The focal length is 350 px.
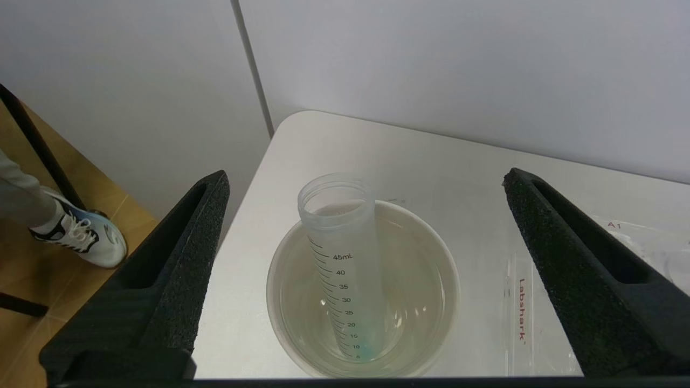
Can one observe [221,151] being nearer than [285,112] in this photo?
No

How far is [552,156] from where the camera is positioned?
292 mm

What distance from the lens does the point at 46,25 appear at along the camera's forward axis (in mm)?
339

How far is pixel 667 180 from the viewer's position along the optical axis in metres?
0.282

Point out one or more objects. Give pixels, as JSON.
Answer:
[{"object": "empty graduated tube", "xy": [341, 259]}]

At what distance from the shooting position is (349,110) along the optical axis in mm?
312

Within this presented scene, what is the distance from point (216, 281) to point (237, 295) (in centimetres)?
2.0

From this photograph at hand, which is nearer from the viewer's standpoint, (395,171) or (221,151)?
(395,171)

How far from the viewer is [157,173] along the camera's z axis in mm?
586

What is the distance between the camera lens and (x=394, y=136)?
31.0 cm

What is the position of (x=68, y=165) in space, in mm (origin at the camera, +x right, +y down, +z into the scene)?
(-973, -92, 1225)

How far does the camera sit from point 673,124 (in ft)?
0.787

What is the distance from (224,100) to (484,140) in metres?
0.254

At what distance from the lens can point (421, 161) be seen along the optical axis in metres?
0.300

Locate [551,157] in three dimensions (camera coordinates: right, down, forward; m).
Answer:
(0.178, -0.029, 0.293)

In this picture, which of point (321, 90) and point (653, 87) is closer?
point (653, 87)

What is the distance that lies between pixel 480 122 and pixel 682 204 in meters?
0.164

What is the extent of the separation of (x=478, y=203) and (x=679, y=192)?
0.522ft
